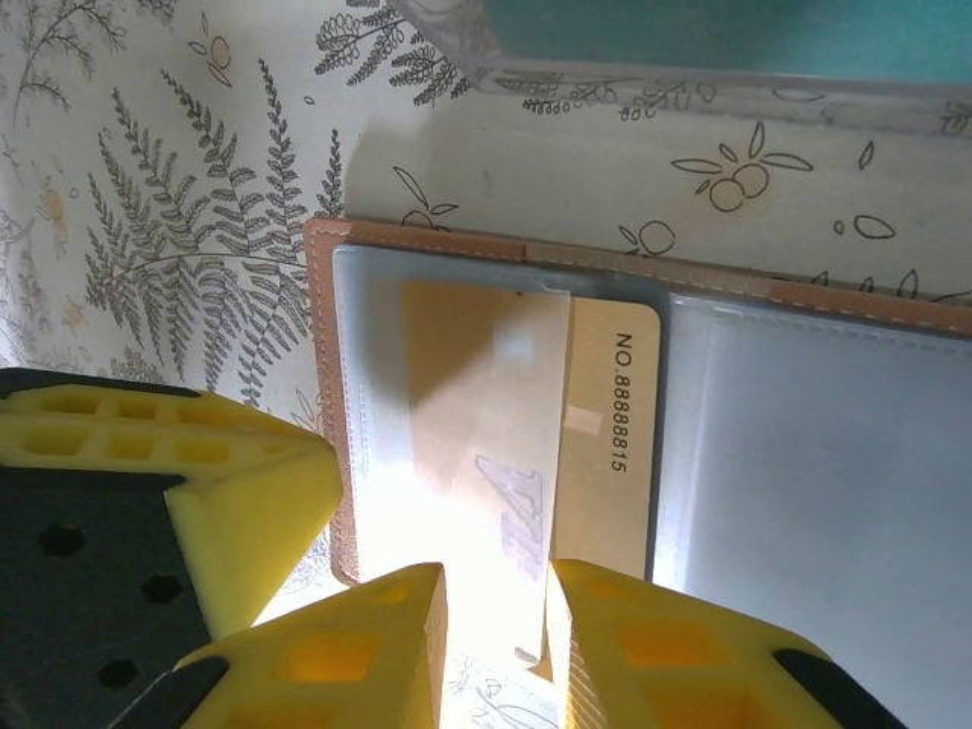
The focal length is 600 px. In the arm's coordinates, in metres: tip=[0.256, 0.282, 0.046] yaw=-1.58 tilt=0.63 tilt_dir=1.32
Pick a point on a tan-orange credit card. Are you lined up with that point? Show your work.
Tan-orange credit card: pixel (615, 441)
Spot straight below the gripper: (579, 512)
Error right in the picture ≈ 0.006 m
Error up in the picture ≈ 0.016 m
Picture right, in the arm's axes = (cos(yaw), sin(yaw)) = (cos(-1.58), sin(-1.58)) = (-0.009, -1.000)
Picture up, in the arm's axes = (-sin(yaw), cos(yaw)) = (1.000, -0.009)
Move = error right × picture right + error up × picture up = 0.006 × (-0.009, -1.000) + 0.016 × (1.000, -0.009) = (0.016, -0.006) m
Target = tip + move = (0.256, 0.282) + (0.016, -0.006) = (0.272, 0.276) m
Distance to move = √(0.016² + (-0.006)²) = 0.017 m
Lined up (within 0.02 m)? 0.017 < 0.02, so yes
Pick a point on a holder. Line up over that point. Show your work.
Holder: pixel (682, 38)
Spot straight below the gripper: (579, 512)
Error right in the picture ≈ 0.015 m
Error up in the picture ≈ 0.079 m
Picture right, in the arm's axes = (cos(yaw), sin(yaw)) = (cos(-1.58), sin(-1.58)) = (-0.009, -1.000)
Picture up, in the arm's axes = (-sin(yaw), cos(yaw)) = (1.000, -0.009)
Move = error right × picture right + error up × picture up = 0.015 × (-0.009, -1.000) + 0.079 × (1.000, -0.009) = (0.079, -0.016) m
Target = tip + move = (0.256, 0.282) + (0.079, -0.016) = (0.335, 0.266) m
Distance to move = √(0.079² + (-0.016)²) = 0.081 m
Lined up before the move (within 0.02 m)? 0.081 ≥ 0.02, so no
